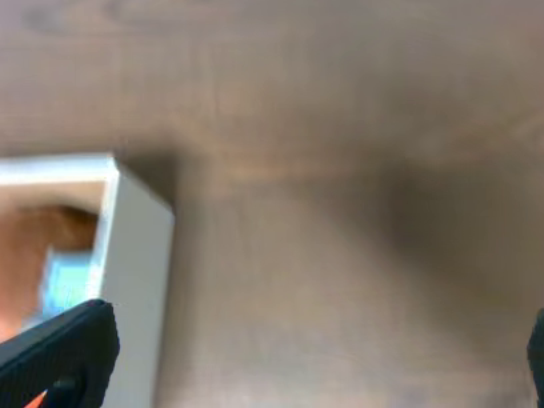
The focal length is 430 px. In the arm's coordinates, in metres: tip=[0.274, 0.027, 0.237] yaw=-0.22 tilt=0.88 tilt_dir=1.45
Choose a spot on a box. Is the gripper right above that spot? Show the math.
Box: pixel (144, 292)
Going straight down, the gripper lands at: (355, 373)
Offset right in the picture ≈ -0.148 m
Offset up in the picture ≈ 0.051 m
Picture right, in the arm's axes = (cos(yaw), sin(yaw)) = (cos(-0.22), sin(-0.22)) = (0.976, -0.218)
Picture up, in the arm's axes = (-sin(yaw), cos(yaw)) = (0.218, 0.976)
Move = offset right × picture right + offset up × picture up = -0.148 × (0.976, -0.218) + 0.051 × (0.218, 0.976) = (-0.133, 0.082) m
New position = tip + move = (0.274, 0.027) + (-0.133, 0.082) = (0.141, 0.109) m
Length of the move = √((-0.133)² + 0.082²) = 0.156 m
Lined up (within 0.02 m)? 0.156 ≥ 0.02, so no
